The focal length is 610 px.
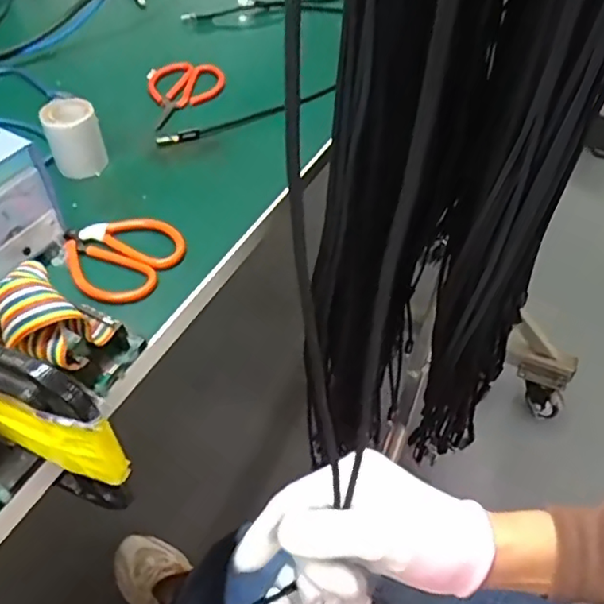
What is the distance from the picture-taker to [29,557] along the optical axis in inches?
37.20

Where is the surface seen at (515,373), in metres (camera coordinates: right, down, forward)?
(0.408, 0.137, 1.159)

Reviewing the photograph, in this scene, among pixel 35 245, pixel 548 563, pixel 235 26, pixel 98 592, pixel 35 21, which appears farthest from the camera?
pixel 98 592

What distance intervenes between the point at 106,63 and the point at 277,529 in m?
0.530

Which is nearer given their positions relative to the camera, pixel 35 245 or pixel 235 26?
pixel 35 245

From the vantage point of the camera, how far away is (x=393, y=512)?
0.339 meters

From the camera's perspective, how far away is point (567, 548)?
1.117 feet

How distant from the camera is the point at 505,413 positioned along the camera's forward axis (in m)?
1.200

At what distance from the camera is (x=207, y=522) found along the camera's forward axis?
1038 millimetres

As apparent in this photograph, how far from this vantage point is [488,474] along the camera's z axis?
1.233 m

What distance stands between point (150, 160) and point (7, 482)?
0.318 meters

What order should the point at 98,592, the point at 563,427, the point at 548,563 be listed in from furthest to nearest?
the point at 563,427 → the point at 98,592 → the point at 548,563

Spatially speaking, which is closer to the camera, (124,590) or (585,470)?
(124,590)

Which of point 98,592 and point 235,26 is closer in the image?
point 235,26

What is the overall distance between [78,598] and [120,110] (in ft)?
2.503

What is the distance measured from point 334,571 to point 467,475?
992mm

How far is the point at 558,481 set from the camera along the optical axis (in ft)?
3.959

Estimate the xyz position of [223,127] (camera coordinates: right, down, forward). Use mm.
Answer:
(-71, -157, 547)

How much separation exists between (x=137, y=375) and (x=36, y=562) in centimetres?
73.6

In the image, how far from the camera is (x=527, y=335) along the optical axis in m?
1.110

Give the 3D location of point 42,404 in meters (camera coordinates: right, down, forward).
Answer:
(-0.119, 0.047, 0.279)

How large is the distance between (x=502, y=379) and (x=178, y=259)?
35.12 inches

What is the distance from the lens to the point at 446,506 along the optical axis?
35.1cm
